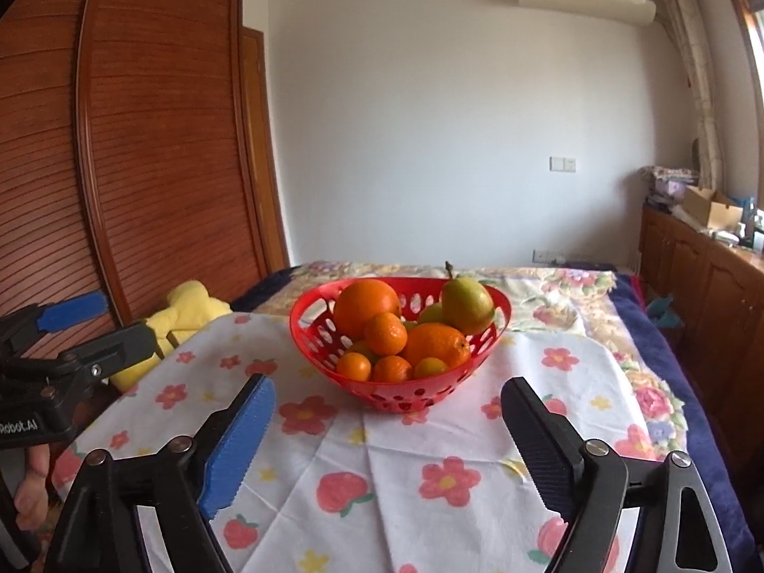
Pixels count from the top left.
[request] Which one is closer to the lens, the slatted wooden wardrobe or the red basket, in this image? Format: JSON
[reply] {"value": "red basket"}
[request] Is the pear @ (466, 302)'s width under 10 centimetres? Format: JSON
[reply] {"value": true}
